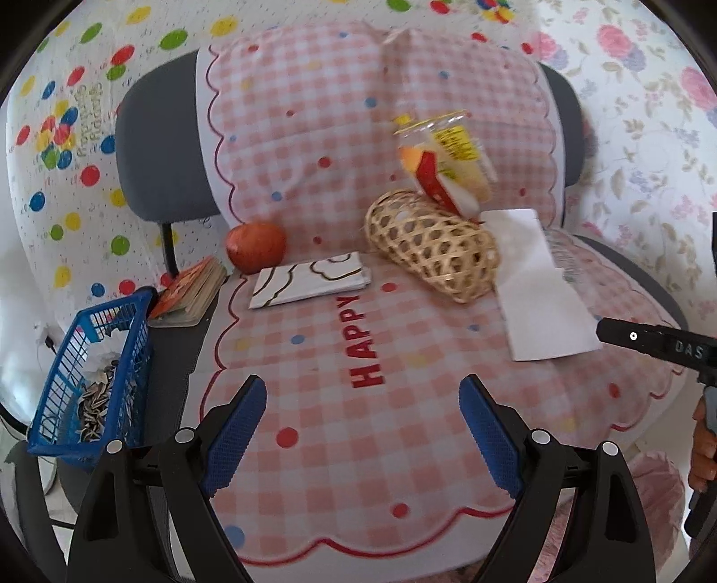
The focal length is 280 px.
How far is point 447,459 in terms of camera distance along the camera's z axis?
0.136 meters

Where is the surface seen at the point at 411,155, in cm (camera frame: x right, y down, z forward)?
(4.9, -14.5, 23.6)

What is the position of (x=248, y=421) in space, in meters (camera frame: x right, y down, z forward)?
(-0.041, 0.043, 0.090)

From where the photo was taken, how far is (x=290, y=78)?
0.249 meters

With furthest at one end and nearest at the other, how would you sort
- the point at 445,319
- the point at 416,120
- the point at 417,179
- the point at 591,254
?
the point at 591,254 → the point at 416,120 → the point at 417,179 → the point at 445,319

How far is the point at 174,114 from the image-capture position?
23.8 centimetres

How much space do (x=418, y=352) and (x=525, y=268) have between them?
0.531 ft

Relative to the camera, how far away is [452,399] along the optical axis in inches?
6.46

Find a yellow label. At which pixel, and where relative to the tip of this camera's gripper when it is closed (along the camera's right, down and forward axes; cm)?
[458, 142], offset (9.7, -19.6, 9.6)

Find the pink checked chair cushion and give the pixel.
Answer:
[359, 449]

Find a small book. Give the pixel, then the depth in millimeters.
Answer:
(188, 292), 254 millimeters

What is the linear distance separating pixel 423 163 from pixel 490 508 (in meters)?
0.266

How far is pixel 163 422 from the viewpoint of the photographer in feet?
0.535

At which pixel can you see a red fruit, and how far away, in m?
(256, 247), 0.321 m

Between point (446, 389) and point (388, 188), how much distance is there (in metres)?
0.281

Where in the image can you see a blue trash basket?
(90,372)

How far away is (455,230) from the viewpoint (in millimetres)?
216

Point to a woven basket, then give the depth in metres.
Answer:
(430, 245), 0.226 metres

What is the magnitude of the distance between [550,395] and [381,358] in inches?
5.19

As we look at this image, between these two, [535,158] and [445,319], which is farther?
[535,158]

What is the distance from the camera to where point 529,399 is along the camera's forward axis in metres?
0.157

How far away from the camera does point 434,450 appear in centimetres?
14.1

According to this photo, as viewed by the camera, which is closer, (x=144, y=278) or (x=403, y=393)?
(x=403, y=393)
